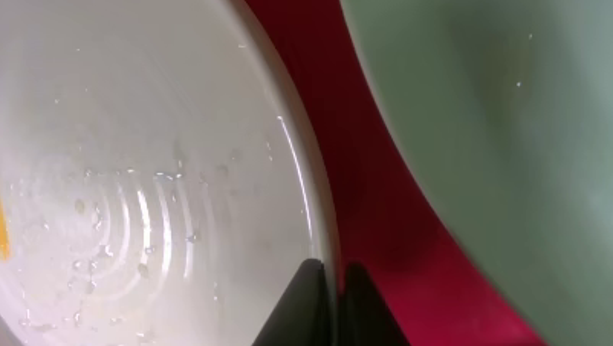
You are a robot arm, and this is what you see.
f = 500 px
In the wrist camera view, aligning the jaws with the white plate at x=77, y=104 takes a move of 7.0 centimeters to the left and 1.4 centimeters up.
Your fingertips get to the smeared mint plate at x=581, y=58 if you move the hand 4.0 centimeters to the right, 4.5 centimeters up and 0.2 centimeters forward.
Looking down the gripper's axis, the fingertips are behind the white plate at x=77, y=104 by 5.0 centimeters.
